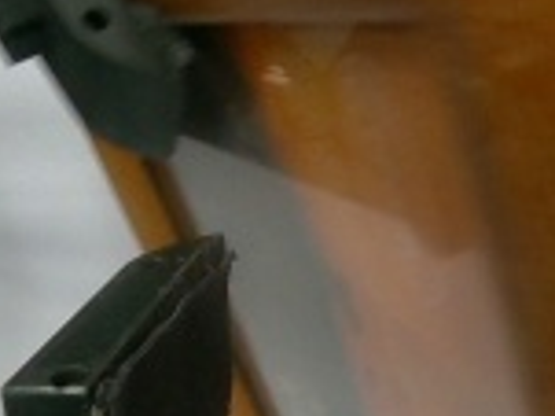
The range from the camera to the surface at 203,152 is 14 cm.
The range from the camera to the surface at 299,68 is 10 cm.
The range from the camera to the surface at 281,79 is 10 cm.
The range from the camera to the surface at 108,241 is 33 cm.
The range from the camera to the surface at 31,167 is 38 cm.
